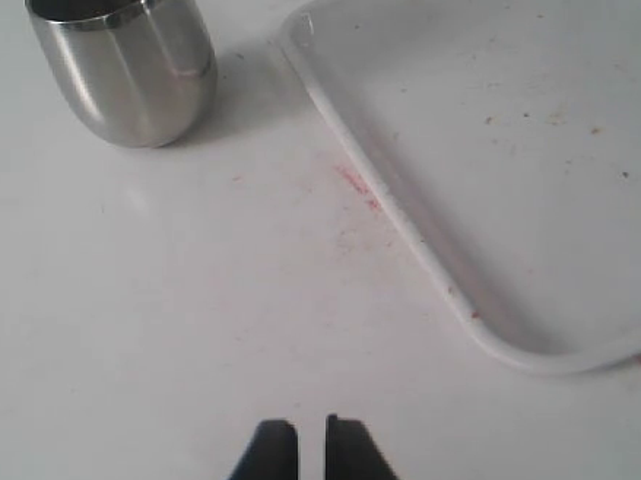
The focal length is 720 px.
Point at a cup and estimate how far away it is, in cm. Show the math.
Location: (124, 53)
Edges: (54, 78), (200, 15)
Apparent size = √((200 - 54)² + (78 - 15)²) = 159 px
True size ≈ 10.0 cm
Depth = focal length · true size / apparent size = 720 · 10.0 / 159 = 45.3 cm
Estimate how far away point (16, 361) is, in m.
0.383
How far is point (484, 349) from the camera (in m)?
0.338
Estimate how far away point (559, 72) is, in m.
0.478
